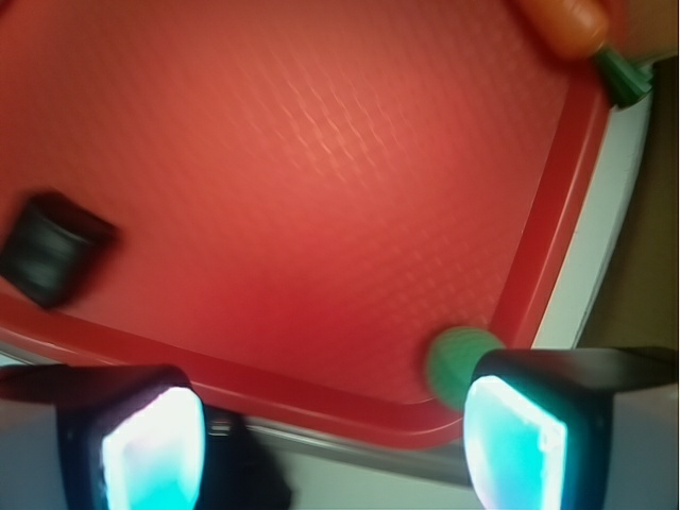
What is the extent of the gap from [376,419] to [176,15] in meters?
0.235

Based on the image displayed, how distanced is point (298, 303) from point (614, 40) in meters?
0.205

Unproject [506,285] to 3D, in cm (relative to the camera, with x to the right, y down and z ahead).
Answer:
(10.2, 1.4, 19.2)

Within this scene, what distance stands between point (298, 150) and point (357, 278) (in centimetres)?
7.4

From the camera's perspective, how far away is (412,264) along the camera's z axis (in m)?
0.190

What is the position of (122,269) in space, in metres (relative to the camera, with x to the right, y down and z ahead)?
(-0.106, 0.005, 0.182)

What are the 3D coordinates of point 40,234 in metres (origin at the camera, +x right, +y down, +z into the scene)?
(-0.134, -0.012, 0.157)

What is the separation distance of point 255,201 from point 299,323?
0.229 feet

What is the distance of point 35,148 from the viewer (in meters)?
0.171

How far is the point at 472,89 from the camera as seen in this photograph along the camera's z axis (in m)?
0.177

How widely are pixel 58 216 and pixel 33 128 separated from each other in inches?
2.12

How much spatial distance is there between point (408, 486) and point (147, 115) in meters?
0.254

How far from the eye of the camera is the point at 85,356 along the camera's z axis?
177 millimetres

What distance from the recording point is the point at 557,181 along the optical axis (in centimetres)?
17.7

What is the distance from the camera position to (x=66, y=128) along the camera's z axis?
0.560ft

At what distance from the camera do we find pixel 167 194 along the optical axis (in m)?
0.178

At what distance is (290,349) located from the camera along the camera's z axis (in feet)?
0.639

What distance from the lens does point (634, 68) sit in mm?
151
